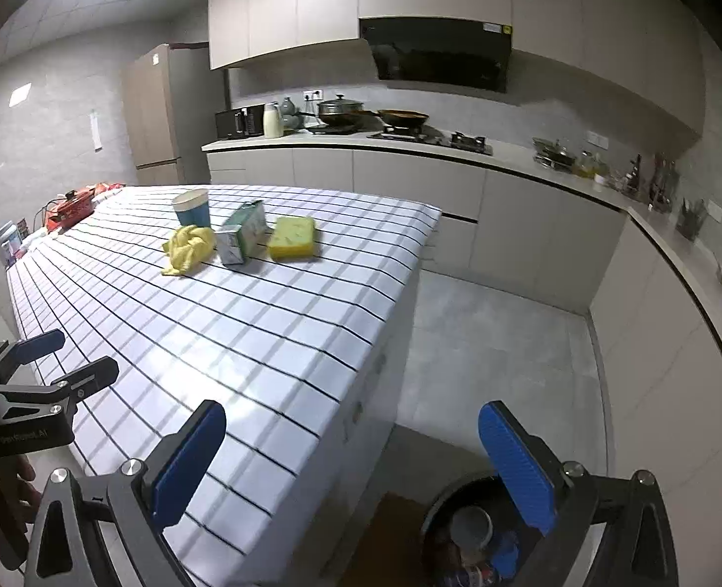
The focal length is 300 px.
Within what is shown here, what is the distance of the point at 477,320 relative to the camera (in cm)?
157.4

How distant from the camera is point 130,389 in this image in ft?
0.763

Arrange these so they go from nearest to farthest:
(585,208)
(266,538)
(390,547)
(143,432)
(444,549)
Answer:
(266,538)
(143,432)
(444,549)
(390,547)
(585,208)

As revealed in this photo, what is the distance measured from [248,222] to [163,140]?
226.9cm

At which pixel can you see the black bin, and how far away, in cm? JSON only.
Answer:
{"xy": [469, 538], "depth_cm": 37.7}

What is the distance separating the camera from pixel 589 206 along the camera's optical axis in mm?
1224

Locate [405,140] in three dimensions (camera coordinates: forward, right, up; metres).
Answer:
(1.563, 0.256, 0.871)

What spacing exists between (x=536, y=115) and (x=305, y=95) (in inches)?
66.31

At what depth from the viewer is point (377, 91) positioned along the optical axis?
1810 mm

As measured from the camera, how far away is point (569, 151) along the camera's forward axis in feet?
4.934

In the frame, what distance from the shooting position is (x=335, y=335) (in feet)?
0.997

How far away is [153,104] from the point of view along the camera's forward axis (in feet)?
5.324

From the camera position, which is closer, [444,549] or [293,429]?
[293,429]

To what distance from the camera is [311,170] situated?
180.6 cm

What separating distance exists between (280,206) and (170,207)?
34.7 centimetres

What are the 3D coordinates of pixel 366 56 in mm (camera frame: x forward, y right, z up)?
(1662, 60, 1686)

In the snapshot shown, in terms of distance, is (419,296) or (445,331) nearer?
(445,331)

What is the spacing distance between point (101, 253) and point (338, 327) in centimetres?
59.2
